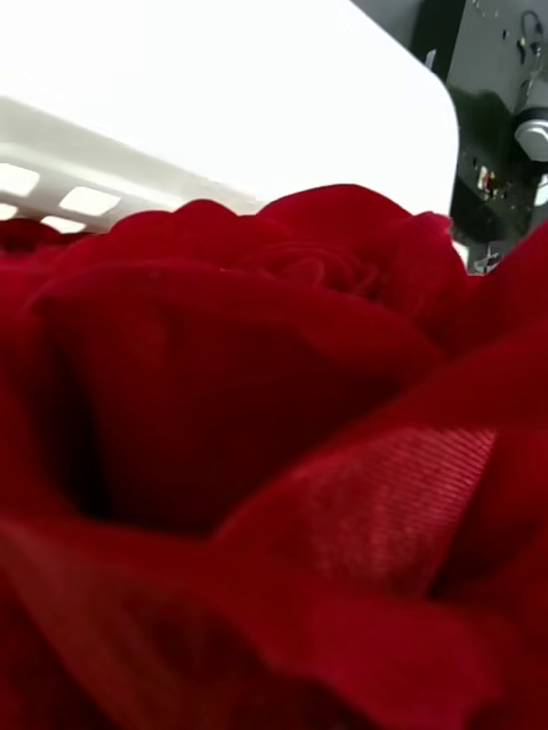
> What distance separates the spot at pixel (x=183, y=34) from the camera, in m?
0.233
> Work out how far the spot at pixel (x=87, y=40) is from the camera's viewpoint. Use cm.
20.6
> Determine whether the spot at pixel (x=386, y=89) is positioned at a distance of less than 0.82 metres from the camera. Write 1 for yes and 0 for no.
1
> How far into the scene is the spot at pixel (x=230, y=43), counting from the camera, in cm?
24.9
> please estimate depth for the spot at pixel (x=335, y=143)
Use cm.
30.5
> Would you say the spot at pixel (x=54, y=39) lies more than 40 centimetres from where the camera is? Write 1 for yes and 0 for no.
0
